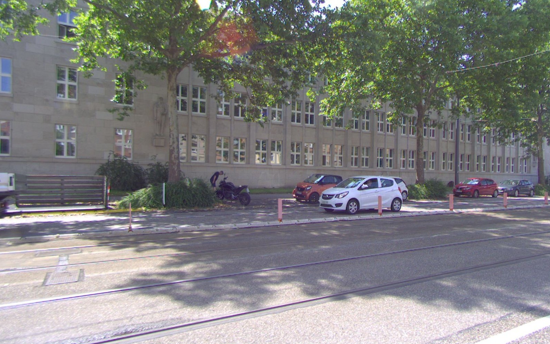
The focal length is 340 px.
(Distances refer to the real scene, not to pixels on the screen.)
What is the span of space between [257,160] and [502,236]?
2152 cm

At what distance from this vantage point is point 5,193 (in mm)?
8067

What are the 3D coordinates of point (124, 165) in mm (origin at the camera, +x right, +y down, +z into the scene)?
(-9085, -388, 21067)

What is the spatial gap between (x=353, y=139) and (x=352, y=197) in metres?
20.8

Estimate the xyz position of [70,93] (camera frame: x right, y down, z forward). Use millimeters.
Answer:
(-14100, -5187, 24257)

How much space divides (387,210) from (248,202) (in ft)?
21.7

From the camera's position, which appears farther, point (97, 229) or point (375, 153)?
point (375, 153)

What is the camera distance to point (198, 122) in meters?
26.0

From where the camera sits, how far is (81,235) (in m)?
7.80

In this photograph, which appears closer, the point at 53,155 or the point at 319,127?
the point at 53,155

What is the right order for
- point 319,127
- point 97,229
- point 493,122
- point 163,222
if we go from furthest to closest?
point 493,122 → point 319,127 → point 163,222 → point 97,229

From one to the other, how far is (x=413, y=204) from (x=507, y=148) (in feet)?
126

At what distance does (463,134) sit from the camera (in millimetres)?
40602

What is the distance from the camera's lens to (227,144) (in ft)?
88.9

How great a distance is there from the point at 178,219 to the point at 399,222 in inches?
269

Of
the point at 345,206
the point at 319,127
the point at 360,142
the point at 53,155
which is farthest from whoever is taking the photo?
the point at 360,142

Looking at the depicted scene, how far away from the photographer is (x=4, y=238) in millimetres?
7921

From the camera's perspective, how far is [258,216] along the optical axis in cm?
1175

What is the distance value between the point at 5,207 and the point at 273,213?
7.59m

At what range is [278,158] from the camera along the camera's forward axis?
99.3ft

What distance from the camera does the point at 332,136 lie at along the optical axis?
31.6 meters

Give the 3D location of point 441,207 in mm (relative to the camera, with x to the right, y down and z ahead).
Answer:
(7455, 1520, 14970)

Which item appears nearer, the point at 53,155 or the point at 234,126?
the point at 53,155
